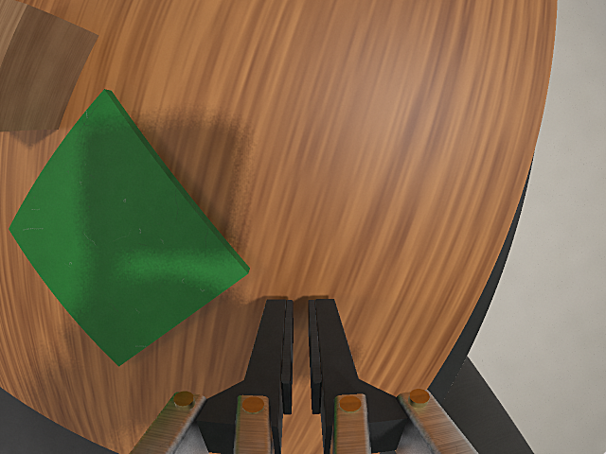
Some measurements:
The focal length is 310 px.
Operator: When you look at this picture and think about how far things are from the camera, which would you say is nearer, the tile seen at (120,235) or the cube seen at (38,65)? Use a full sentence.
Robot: Of the tile seen at (120,235) and the cube seen at (38,65), nearest the camera position is the cube.
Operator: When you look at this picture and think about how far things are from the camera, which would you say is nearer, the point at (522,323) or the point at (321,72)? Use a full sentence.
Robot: Of the point at (522,323) and the point at (321,72), nearest the camera position is the point at (321,72).
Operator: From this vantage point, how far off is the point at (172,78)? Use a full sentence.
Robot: The estimated depth of the point at (172,78) from the camera is 8.7 cm.
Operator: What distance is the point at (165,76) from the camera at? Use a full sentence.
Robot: From the lens, the point at (165,76) is about 8.7 cm away.
